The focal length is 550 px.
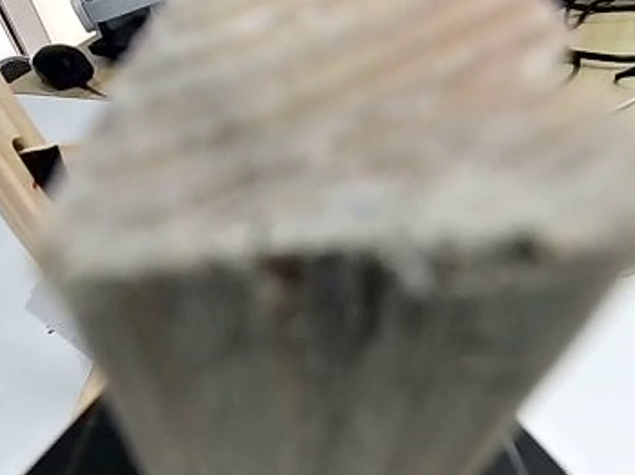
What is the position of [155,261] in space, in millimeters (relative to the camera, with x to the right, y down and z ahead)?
(-13, 2, 43)

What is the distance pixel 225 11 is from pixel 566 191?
0.038m

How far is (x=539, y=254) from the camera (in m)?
0.044

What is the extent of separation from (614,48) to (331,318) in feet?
1.650

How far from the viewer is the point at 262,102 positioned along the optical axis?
0.052 m

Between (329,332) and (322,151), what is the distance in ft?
0.051

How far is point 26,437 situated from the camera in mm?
273

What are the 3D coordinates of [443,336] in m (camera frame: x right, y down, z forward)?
(0.011, 0.008, 0.046)

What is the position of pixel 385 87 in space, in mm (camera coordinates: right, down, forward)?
(6, -14, 52)

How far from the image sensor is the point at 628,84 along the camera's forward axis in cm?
42.3

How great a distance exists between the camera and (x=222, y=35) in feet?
0.187

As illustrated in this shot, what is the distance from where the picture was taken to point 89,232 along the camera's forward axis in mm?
44

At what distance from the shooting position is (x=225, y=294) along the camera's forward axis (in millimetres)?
44

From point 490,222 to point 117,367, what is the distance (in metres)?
0.033

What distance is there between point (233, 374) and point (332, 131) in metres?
0.023

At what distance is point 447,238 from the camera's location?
1.69 inches

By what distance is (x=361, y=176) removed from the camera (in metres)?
0.047
